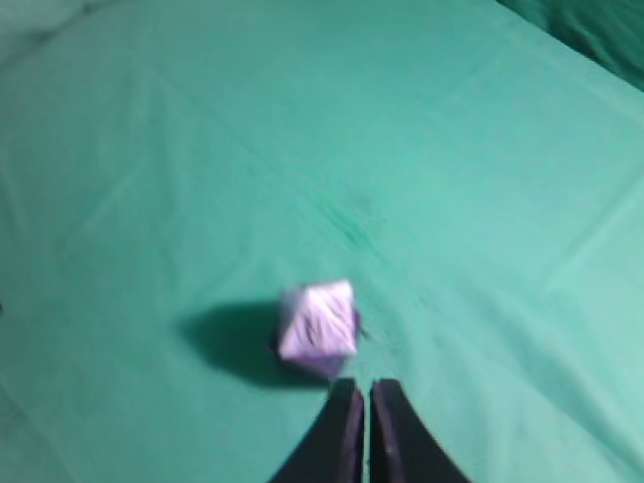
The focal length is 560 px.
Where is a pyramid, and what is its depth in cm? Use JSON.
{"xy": [320, 324], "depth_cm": 43.3}
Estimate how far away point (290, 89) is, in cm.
66.0
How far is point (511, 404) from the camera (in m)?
0.492
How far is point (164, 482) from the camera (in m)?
0.470
